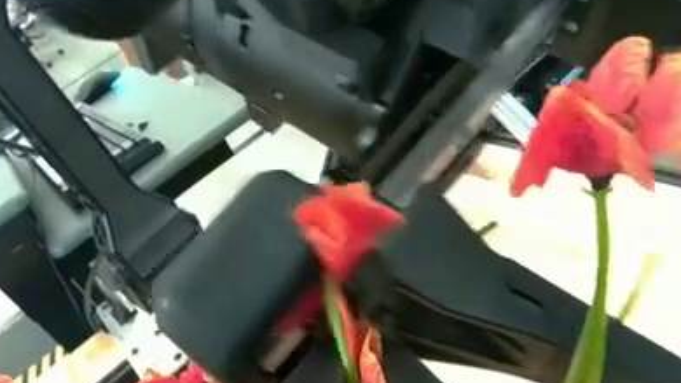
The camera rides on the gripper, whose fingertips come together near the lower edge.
(1) how far to strafe and how far to raise or lower to aim at the red flower at x=344, y=228
Use cm.
Solution: 0.2 cm to the left, 2.7 cm up
